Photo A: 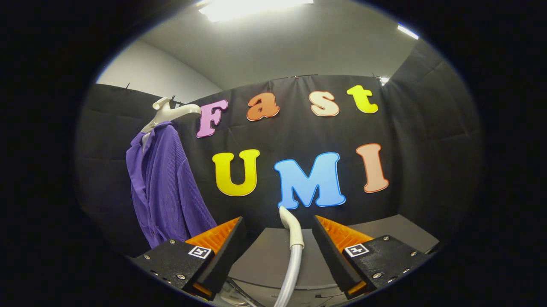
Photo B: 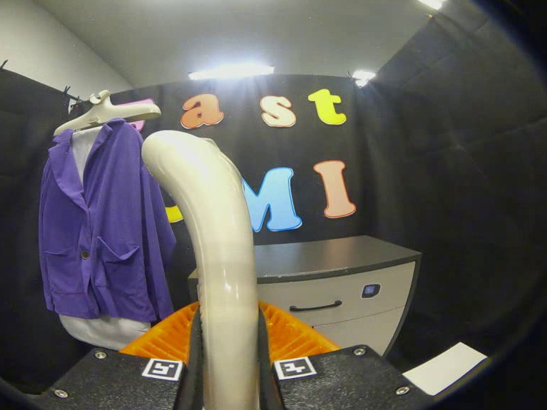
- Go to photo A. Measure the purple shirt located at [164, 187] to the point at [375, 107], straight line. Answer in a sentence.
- From the purple shirt located at [164, 187] to the point at [375, 107] it is 41.8 inches.
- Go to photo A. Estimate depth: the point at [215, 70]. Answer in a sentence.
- Looking through the camera, the point at [215, 70] is about 73.8 inches away.
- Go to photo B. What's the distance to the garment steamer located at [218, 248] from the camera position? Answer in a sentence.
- From where the picture was taken, the garment steamer located at [218, 248] is about 4.5 inches away.
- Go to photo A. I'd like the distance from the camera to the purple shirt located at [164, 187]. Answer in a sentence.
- The camera depth at the purple shirt located at [164, 187] is 9.9 inches.
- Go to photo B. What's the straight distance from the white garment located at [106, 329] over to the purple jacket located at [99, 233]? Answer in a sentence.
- distance from the white garment located at [106, 329] to the purple jacket located at [99, 233] is roughly 11.3 inches
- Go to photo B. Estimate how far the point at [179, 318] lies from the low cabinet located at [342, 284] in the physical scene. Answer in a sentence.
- The real-world distance between the low cabinet located at [342, 284] and the point at [179, 318] is approximately 16.1 inches.
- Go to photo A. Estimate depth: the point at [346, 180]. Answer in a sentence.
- Looking through the camera, the point at [346, 180] is about 25.3 inches away.
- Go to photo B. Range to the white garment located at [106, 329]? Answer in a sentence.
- The z-distance from the camera to the white garment located at [106, 329] is 15.2 inches.
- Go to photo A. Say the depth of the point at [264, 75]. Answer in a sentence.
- The image puts the point at [264, 75] at a depth of 88.7 inches.
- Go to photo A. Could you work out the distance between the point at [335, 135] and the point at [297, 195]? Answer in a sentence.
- The Euclidean distance from the point at [335, 135] to the point at [297, 195] measures 16.5 inches.
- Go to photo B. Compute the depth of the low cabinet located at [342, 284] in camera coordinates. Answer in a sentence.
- The distance from the camera to the low cabinet located at [342, 284] is 17.4 inches.
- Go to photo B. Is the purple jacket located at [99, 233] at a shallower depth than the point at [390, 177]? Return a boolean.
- True
